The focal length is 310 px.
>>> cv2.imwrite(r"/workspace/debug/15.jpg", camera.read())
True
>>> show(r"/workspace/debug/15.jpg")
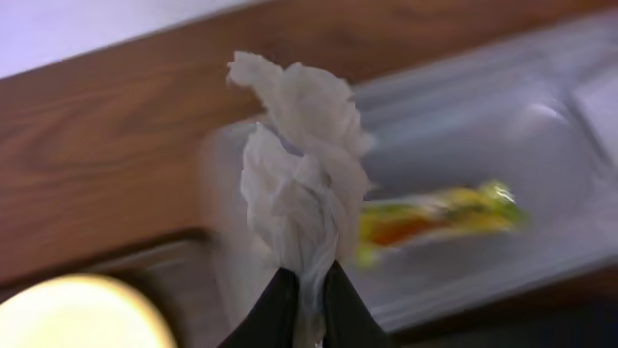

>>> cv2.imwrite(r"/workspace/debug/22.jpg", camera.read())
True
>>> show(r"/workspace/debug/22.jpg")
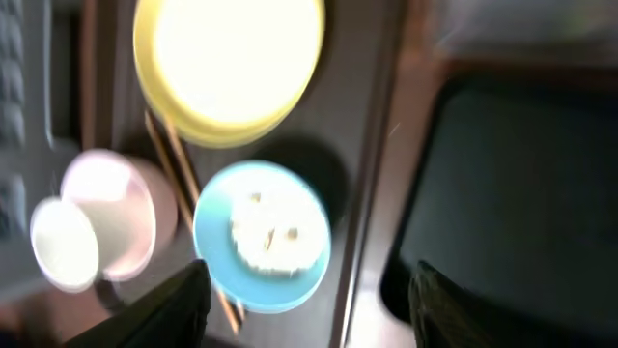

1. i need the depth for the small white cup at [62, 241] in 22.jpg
25.8 cm
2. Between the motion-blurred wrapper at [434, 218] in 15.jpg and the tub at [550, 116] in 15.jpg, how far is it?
16.0 cm
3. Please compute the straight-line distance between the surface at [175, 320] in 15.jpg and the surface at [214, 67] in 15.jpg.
24.3 cm
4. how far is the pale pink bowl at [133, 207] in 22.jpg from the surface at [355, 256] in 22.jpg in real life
20.8 cm
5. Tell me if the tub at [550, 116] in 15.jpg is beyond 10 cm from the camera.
Yes
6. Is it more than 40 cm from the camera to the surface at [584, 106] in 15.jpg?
No
